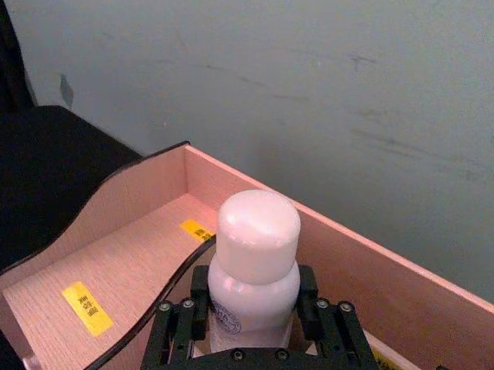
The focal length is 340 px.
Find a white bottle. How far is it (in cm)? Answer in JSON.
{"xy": [253, 274], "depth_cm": 13.4}
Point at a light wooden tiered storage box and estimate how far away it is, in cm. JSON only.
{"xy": [126, 244], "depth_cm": 28.4}
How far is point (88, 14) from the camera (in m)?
0.520
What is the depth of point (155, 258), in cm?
27.2
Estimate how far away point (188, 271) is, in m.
0.211
